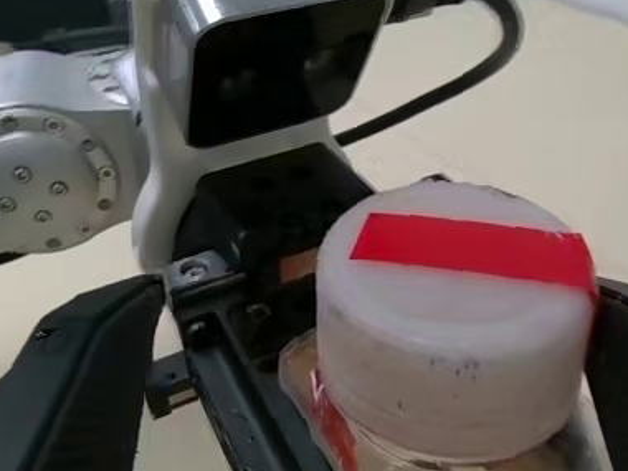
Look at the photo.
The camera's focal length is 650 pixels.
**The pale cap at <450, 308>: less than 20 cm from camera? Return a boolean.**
true

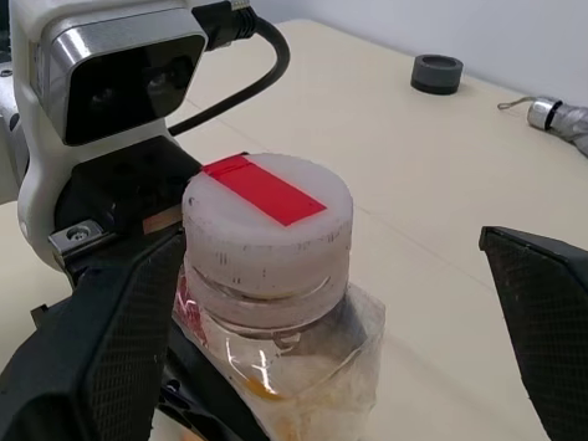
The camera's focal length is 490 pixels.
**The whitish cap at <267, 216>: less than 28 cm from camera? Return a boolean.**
true

